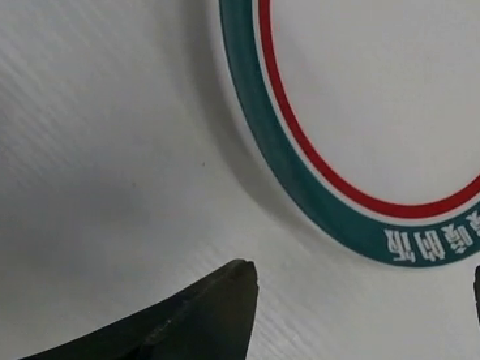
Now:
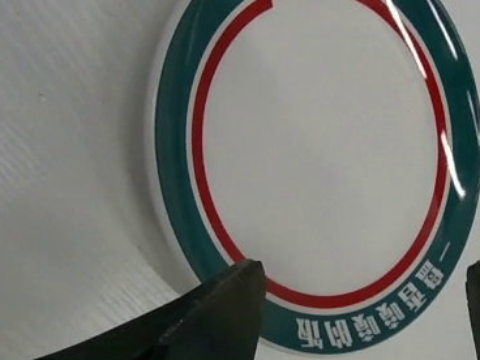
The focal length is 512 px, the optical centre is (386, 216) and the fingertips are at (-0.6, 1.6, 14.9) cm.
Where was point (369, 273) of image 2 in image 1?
[458, 178]
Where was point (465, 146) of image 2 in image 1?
out of view
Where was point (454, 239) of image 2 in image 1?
out of view
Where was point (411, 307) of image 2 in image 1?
out of view
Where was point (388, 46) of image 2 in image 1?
out of view
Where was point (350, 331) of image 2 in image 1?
[441, 243]
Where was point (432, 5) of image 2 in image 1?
out of view
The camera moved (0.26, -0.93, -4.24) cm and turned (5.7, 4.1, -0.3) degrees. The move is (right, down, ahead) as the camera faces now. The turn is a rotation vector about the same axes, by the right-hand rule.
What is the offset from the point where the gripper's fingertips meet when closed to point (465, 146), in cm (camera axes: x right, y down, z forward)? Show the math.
Match in image 1: out of view, so can't triangulate
Estimated depth ≈ 31.0 cm
Right of the camera = (x - centre x) × depth / focal length = (465 - 386) × 31.0 / 512 = 4.8 cm
Down from the camera = (y - centre y) × depth / focal length = (146 - 216) × 31.0 / 512 = -4.2 cm
Offset = (right, down, depth) - fingertips = (4.8, -4.2, 31.0) - (-0.6, 1.6, 14.9) = (5.4, -5.8, 16.1) cm
Between the fingers? no
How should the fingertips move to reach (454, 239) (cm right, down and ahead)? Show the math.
Match in image 1: out of view, so can't triangulate
Estimated depth ≈ 30.4 cm
Right of the camera = (x - centre x) × depth / focal length = (454 - 386) × 30.4 / 512 = 4.0 cm
Down from the camera = (y - centre y) × depth / focal length = (239 - 216) × 30.4 / 512 = 1.4 cm
Offset = (right, down, depth) - fingertips = (4.0, 1.4, 30.4) - (-0.6, 1.6, 14.9) = (4.6, -0.2, 15.5) cm
Between the fingers? no
